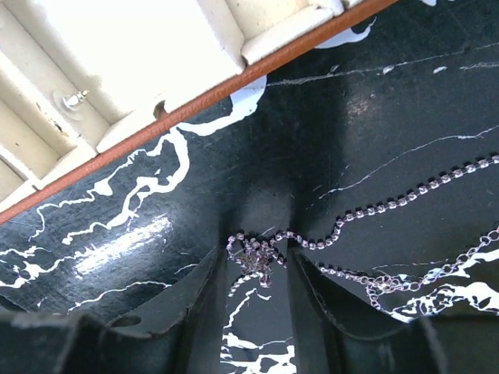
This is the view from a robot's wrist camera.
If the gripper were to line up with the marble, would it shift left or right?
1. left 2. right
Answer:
2.
